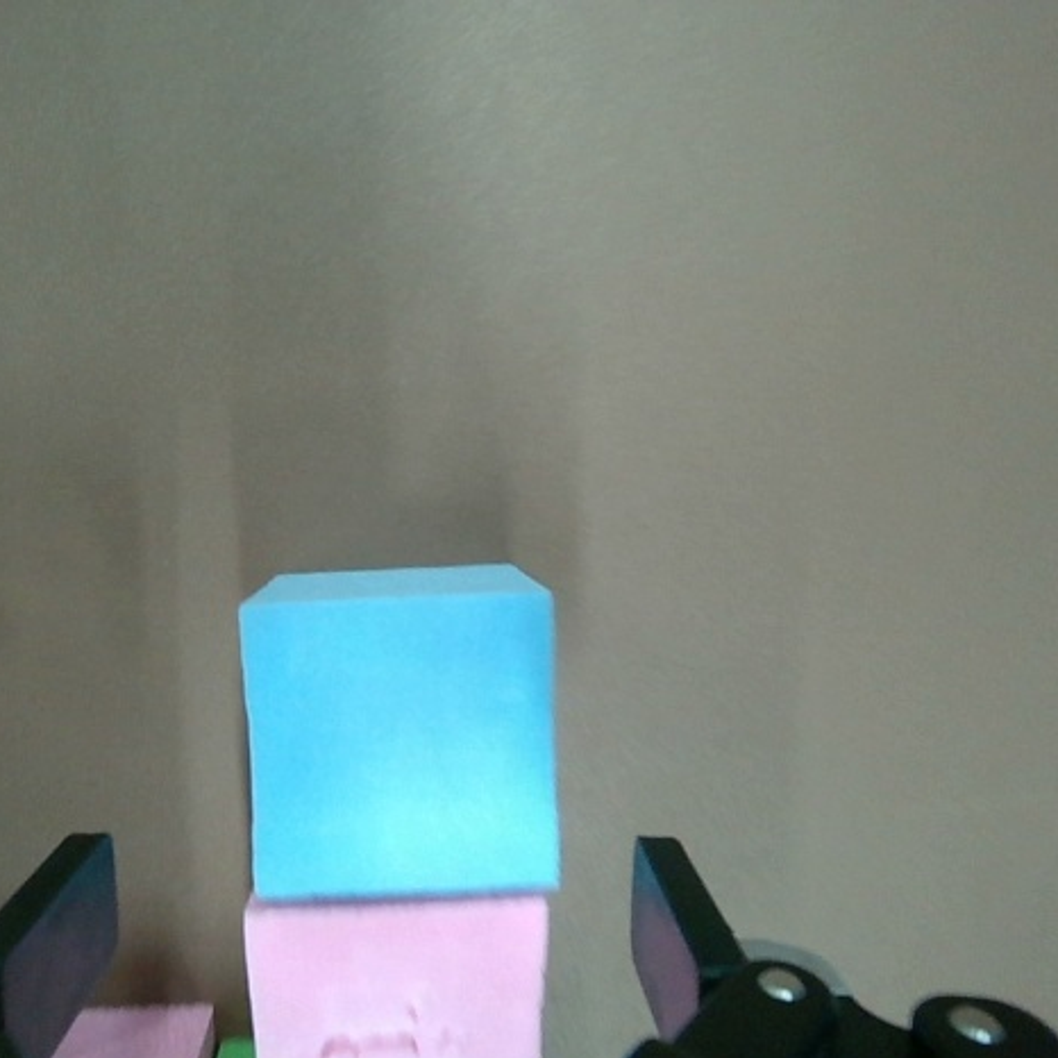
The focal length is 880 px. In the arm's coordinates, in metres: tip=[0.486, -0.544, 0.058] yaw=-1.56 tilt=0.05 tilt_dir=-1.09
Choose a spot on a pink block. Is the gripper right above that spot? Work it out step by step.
Pink block: pixel (373, 993)
Spot straight below the gripper: (374, 887)
Offset right in the image: about -0.001 m
Offset up in the image: about -0.022 m
Image right, in the arm's axes = (cos(yaw), sin(yaw)) = (cos(-1.56), sin(-1.56)) = (0.011, -1.000)
Image up, in the arm's axes = (-sin(yaw), cos(yaw)) = (1.000, 0.011)
Move = offset right * image right + offset up * image up = -0.001 * (0.011, -1.000) + (-0.022) * (1.000, 0.011) = (-0.022, 0.001) m
Target = tip + move = (0.486, -0.544) + (-0.022, 0.001) = (0.464, -0.543) m
Distance to move = sqrt((-0.022)^2 + 0.001^2) = 0.022 m
Lined up (within 0.02 m)? 0.022 >= 0.02, so no
